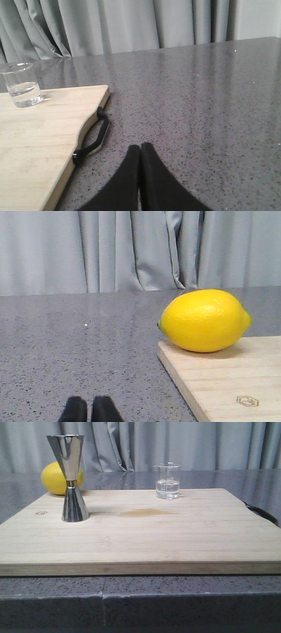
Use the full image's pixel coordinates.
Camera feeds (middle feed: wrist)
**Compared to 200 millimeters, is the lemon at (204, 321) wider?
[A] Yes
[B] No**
B

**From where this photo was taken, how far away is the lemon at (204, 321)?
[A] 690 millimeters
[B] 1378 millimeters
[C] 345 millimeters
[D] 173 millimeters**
C

